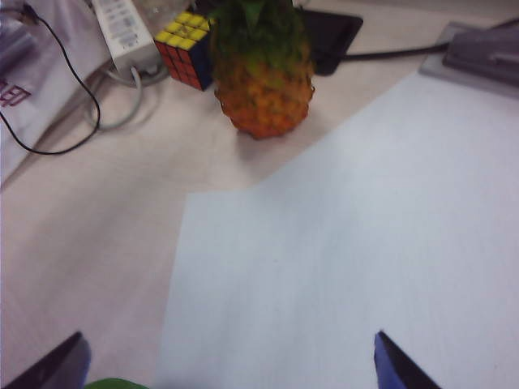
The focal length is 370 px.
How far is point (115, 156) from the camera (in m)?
0.425
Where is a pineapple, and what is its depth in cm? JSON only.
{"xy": [260, 48], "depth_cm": 30.5}
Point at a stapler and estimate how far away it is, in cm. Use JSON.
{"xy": [487, 53], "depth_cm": 37.1}
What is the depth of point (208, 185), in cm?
37.9
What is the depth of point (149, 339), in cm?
30.5
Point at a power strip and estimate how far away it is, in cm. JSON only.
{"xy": [128, 40], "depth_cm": 46.7}
